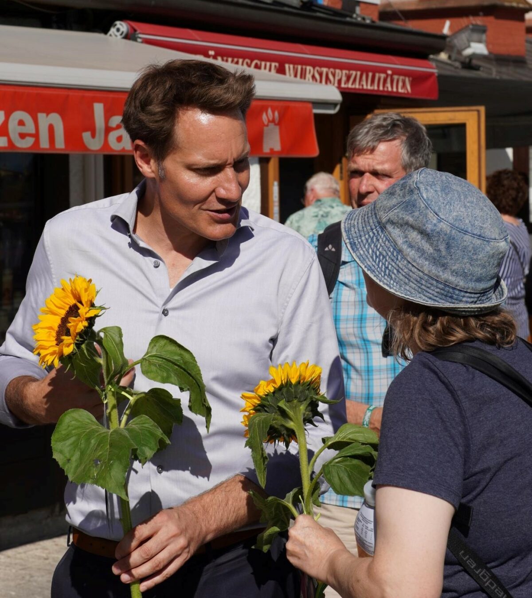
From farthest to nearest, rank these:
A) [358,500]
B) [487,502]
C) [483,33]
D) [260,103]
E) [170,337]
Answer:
[483,33], [260,103], [358,500], [170,337], [487,502]

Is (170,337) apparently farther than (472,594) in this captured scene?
Yes

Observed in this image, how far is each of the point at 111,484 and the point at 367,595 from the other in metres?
0.48

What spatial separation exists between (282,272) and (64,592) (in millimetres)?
923

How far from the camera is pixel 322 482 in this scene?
6.63 feet

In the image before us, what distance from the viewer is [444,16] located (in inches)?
430

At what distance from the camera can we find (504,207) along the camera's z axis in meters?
5.96

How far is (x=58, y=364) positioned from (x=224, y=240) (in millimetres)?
584

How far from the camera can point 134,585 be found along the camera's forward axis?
5.90ft

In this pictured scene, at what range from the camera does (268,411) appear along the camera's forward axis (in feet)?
5.77

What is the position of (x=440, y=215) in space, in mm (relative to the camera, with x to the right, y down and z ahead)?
(316, -151, 1601)

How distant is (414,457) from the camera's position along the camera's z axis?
147cm

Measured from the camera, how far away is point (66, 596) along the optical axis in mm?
2102

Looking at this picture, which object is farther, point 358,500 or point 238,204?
point 358,500

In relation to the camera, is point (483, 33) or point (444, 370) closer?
point (444, 370)

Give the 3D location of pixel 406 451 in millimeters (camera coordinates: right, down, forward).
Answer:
(236, 256, 1481)

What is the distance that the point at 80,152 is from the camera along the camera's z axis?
3.95m

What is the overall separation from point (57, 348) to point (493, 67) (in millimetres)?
8903

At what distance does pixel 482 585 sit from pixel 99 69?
3.15 m

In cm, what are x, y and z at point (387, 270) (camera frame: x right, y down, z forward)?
(23, -5, 167)

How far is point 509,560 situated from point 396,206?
67cm

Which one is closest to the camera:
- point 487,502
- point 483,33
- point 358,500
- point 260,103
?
point 487,502

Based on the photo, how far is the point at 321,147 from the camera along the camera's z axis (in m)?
8.27
